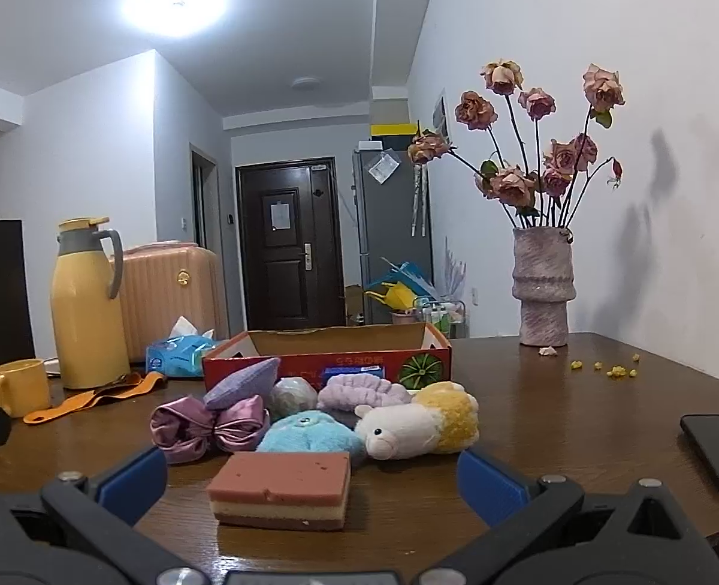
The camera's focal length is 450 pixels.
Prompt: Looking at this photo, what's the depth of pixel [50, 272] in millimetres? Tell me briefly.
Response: Roughly 2867 mm.

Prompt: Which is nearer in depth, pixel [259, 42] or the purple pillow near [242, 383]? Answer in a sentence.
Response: The purple pillow near [242, 383] is closest.

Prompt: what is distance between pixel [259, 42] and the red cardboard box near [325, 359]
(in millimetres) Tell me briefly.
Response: Around 3359 mm, point to point.

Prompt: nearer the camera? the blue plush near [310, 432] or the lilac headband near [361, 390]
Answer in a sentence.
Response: The blue plush sits closer.

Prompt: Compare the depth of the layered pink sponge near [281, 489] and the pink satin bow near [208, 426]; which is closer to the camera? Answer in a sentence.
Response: The layered pink sponge sits closer.

